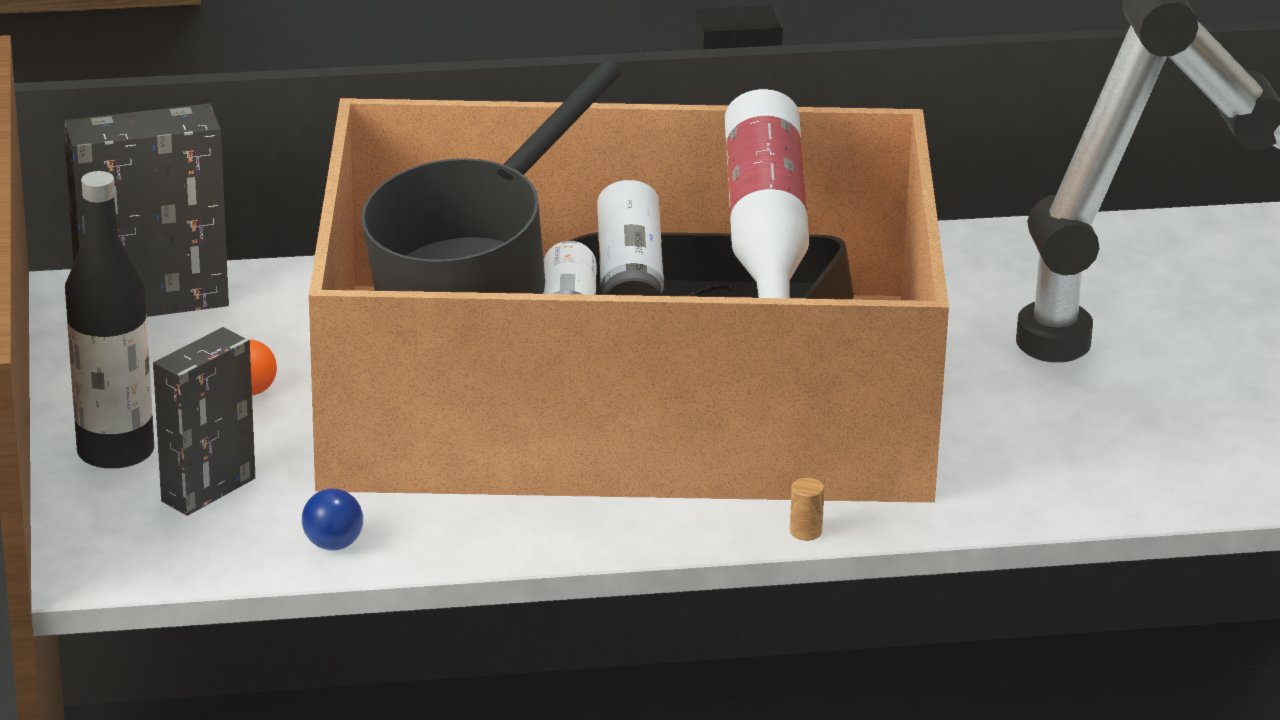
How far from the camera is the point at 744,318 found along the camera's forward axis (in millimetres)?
3436

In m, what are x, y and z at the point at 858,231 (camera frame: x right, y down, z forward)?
(0.229, -0.135, 3.832)

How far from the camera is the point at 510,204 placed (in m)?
3.565

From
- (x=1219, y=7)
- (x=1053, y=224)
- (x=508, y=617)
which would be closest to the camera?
(x=1053, y=224)

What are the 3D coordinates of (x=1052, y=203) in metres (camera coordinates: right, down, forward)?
(0.419, -0.159, 3.717)

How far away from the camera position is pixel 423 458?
3.519 meters

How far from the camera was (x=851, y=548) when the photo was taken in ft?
11.397

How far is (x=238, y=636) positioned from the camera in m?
4.349

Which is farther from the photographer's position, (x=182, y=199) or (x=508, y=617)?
(x=508, y=617)

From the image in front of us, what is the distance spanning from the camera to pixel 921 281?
3612 millimetres

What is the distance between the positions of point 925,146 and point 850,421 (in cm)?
35.4

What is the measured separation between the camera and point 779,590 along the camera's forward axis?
14.533 ft

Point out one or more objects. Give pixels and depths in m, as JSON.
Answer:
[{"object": "pot", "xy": [469, 215], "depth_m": 3.595}, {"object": "ball", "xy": [332, 519], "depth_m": 3.417}]

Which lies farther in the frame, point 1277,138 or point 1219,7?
point 1219,7

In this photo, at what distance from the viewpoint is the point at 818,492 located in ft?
11.349

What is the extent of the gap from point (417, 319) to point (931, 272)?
494 mm

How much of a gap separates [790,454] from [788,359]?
10.7 centimetres

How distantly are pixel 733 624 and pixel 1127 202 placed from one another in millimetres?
712
